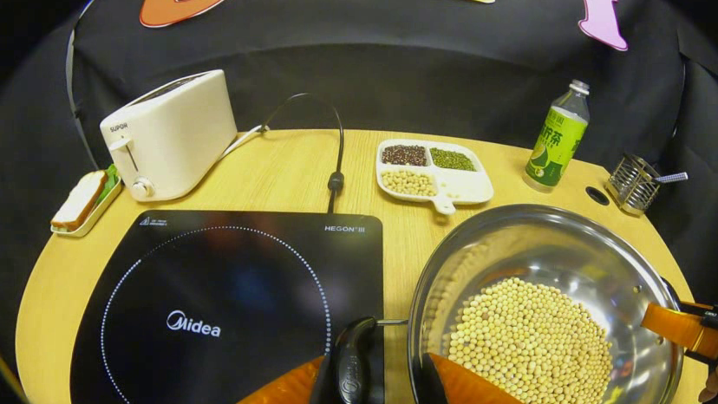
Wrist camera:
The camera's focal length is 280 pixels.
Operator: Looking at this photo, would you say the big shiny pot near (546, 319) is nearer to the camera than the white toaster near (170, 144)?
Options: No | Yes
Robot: Yes
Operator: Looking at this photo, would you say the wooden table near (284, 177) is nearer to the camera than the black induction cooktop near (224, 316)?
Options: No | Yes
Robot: No
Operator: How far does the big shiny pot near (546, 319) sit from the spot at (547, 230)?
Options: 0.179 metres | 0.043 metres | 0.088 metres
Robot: 0.088 metres
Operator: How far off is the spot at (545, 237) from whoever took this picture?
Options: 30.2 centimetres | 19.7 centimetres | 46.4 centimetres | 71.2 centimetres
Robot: 19.7 centimetres
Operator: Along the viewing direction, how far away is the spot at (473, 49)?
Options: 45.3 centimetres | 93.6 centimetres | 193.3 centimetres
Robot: 45.3 centimetres
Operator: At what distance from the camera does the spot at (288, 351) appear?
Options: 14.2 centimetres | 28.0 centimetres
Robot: 14.2 centimetres
